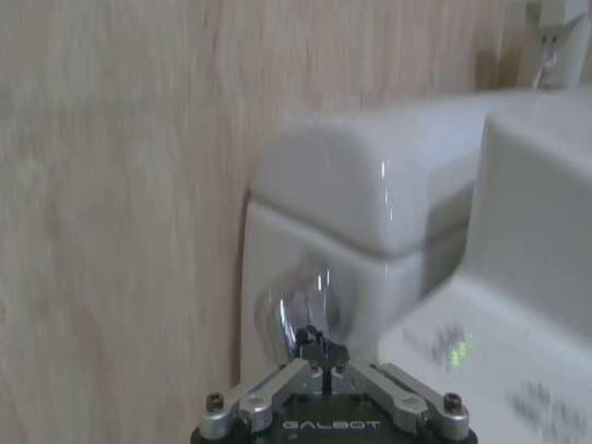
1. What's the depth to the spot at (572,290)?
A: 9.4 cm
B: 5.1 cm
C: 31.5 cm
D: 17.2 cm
D
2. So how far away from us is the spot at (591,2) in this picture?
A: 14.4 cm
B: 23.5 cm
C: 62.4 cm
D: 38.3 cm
C
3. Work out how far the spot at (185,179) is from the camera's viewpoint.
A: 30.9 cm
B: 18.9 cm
A
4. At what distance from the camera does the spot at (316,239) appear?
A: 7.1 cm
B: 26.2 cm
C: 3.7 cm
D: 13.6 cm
B
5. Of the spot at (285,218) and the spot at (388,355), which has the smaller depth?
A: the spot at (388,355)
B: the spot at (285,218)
A
